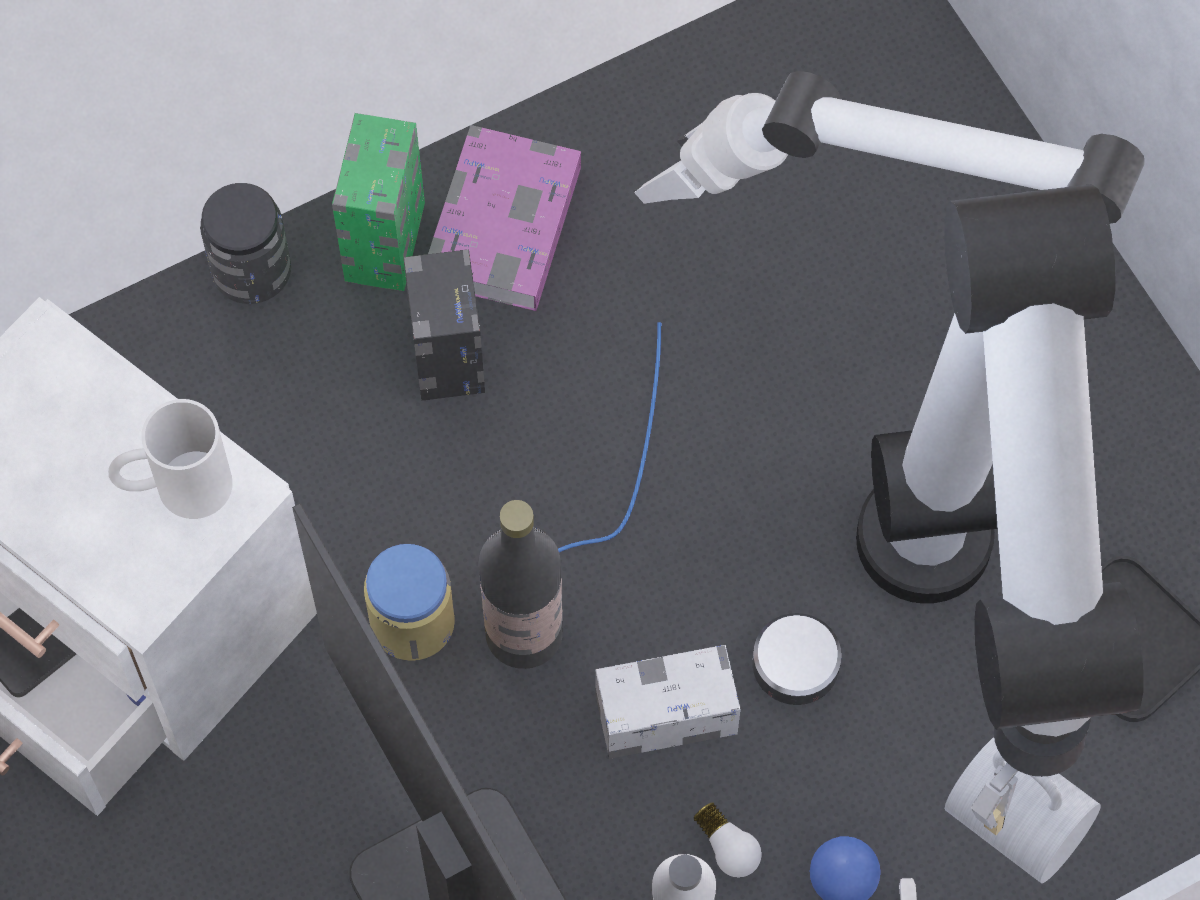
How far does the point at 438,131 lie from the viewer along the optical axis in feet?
14.062

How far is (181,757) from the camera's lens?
3053 millimetres

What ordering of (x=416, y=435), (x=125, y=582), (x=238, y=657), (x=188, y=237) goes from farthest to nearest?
(x=188, y=237)
(x=416, y=435)
(x=238, y=657)
(x=125, y=582)

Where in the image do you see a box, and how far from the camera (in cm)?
(378, 201), 311.0 cm

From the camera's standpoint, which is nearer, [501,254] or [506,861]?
[506,861]

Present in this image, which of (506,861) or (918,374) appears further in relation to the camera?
(918,374)

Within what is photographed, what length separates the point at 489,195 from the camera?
3266 mm

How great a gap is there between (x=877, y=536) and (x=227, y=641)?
0.647m

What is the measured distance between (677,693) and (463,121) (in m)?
1.473

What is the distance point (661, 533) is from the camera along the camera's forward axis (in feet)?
10.346

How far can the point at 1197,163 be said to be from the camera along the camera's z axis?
2.996 metres

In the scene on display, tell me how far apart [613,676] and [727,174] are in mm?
490

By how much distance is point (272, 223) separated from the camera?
10.352 ft

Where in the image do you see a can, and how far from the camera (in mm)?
(796,659), 3063 mm

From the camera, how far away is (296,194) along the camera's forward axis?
424.8cm

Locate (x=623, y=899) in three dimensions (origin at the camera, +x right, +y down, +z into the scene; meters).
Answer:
(0.022, 0.425, 3.004)

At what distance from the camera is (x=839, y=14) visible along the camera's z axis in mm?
3392

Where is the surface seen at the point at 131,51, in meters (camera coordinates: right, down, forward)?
(-0.640, -0.544, 4.336)

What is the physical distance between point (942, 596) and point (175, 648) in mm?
763
